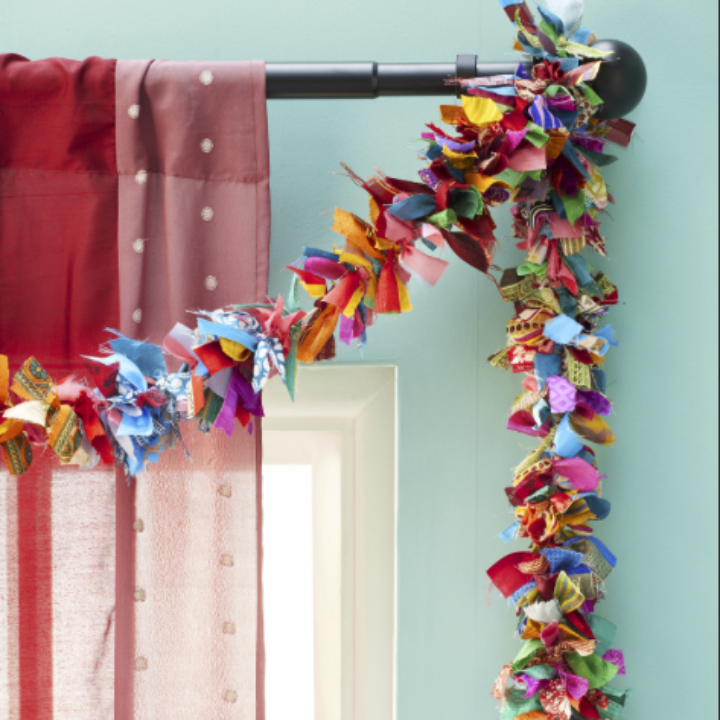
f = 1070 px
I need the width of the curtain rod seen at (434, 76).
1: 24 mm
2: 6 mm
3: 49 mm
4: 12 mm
1
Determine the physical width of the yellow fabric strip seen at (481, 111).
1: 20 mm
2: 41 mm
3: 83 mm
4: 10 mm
1
